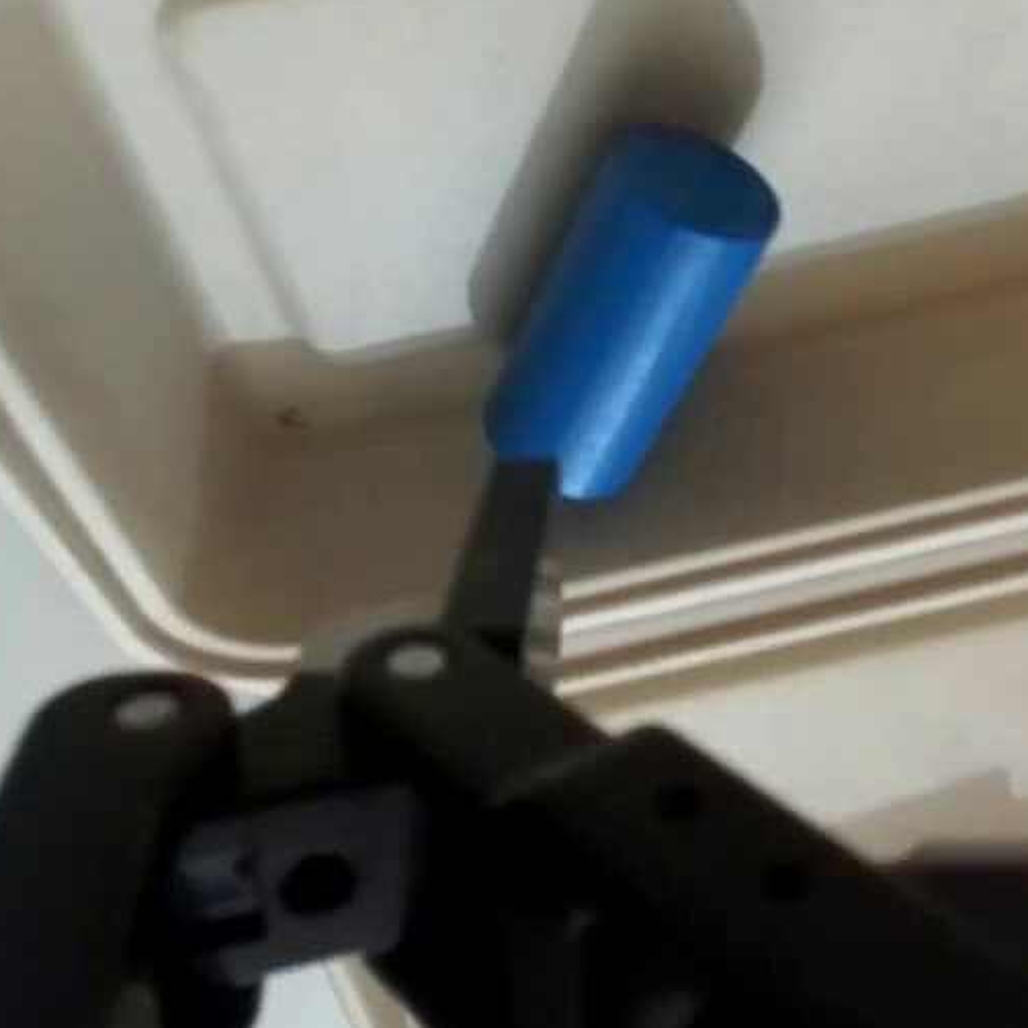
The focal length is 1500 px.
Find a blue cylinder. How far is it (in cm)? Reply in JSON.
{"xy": [674, 222], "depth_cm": 23.7}
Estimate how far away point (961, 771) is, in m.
0.34
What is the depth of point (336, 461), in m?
0.28
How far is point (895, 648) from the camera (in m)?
0.32
